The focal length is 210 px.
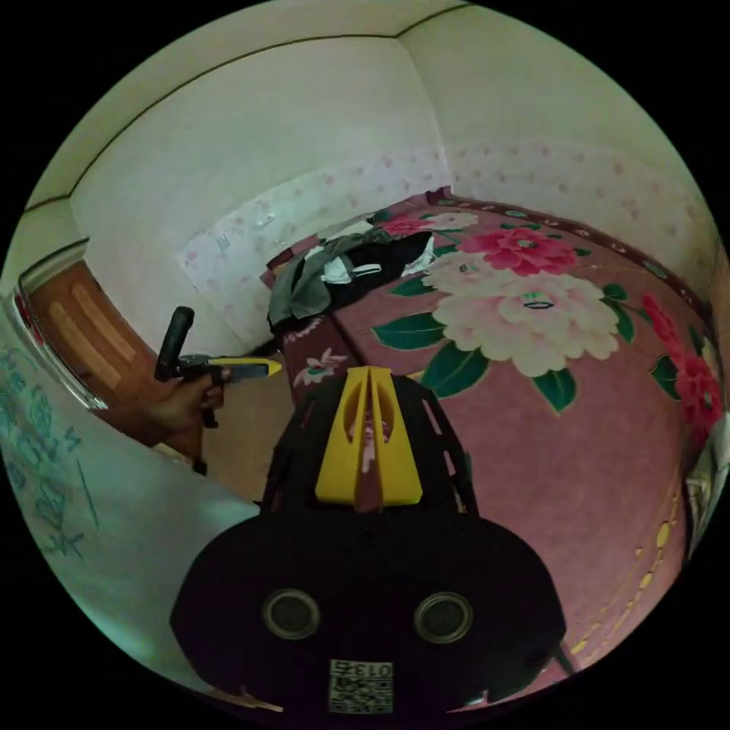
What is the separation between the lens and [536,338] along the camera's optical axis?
0.43m

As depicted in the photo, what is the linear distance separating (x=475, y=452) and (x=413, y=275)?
717mm

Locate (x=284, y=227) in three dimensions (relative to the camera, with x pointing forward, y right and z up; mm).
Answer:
(1489, -711, 1224)

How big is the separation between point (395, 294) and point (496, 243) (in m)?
0.64

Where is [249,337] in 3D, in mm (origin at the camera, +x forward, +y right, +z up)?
(2025, -1239, 366)

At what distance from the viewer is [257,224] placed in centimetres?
139.2

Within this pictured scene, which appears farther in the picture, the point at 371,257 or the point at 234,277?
the point at 234,277

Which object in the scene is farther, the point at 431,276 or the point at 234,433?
the point at 234,433

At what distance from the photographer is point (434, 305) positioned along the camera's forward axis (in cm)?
64.0

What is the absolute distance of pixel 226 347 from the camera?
198.5 cm

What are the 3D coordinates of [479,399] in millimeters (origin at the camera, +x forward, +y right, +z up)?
(389, 223, -55)

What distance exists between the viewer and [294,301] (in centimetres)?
79.7

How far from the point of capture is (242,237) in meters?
1.41

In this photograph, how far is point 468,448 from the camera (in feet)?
1.09

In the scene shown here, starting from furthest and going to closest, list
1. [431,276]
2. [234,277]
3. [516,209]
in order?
[234,277] → [516,209] → [431,276]

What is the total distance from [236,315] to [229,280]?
0.36 m

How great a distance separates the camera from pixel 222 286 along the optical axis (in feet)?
5.26

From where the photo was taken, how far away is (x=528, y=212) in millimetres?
1073

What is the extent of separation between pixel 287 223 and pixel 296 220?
3.21 inches

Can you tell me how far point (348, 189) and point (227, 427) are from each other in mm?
2365

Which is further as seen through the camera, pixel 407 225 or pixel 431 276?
pixel 407 225

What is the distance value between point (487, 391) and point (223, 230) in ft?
6.90

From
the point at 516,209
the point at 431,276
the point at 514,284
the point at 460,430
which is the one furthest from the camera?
the point at 516,209
